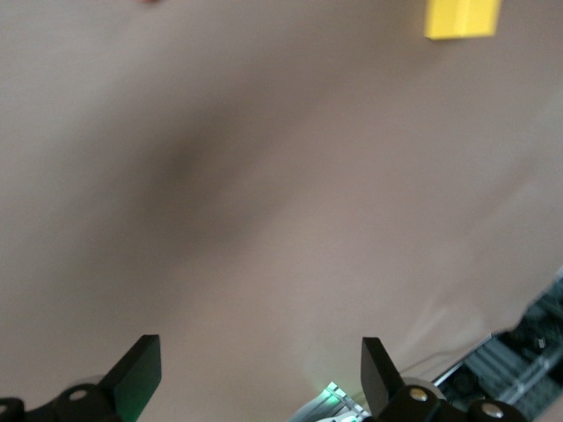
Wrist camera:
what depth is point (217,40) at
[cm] 32.0 cm
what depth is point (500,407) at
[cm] 9.4 cm
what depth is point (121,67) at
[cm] 29.9 cm
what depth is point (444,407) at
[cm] 10.1 cm
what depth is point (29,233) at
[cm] 32.2 cm
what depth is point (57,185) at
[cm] 31.5 cm
